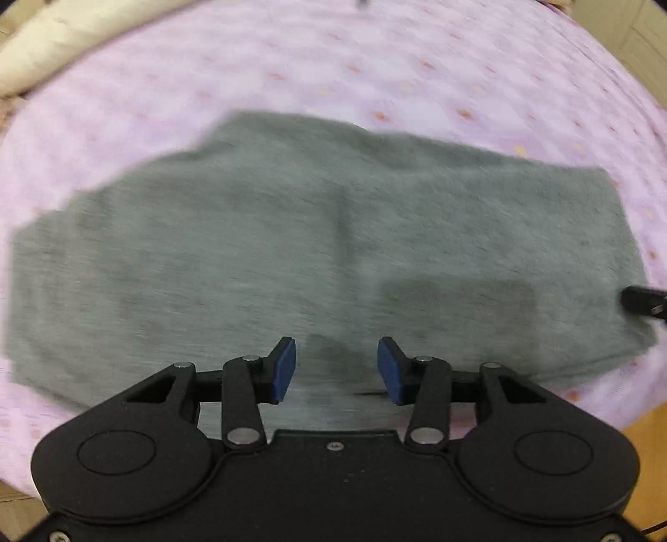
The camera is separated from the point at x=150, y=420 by 5.8 centimeters.
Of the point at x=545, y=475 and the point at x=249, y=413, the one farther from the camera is the point at x=249, y=413.
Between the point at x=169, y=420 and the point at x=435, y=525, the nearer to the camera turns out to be the point at x=435, y=525.
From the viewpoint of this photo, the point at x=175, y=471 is 4.5 centimeters away.
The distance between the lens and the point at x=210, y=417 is 14.7 centimeters.
